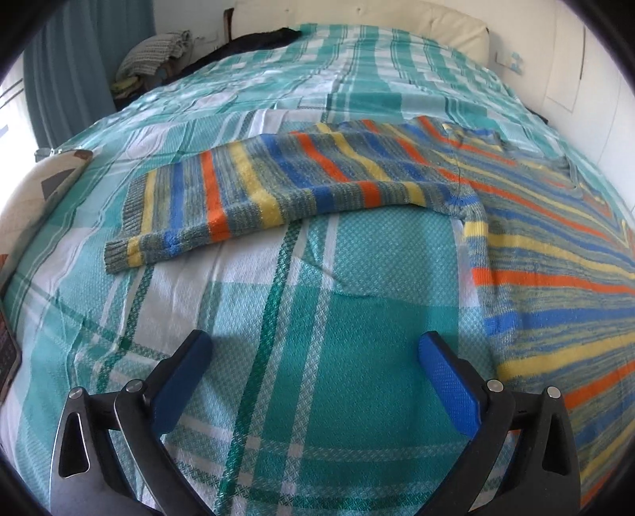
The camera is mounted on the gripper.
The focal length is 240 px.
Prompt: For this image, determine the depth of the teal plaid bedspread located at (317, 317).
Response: 98 mm

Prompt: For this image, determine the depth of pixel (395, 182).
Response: 132 mm

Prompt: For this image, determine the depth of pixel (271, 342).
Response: 91 mm

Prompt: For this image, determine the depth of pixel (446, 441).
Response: 64 mm

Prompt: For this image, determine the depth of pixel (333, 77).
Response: 414 mm

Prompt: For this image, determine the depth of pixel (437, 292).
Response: 103 mm

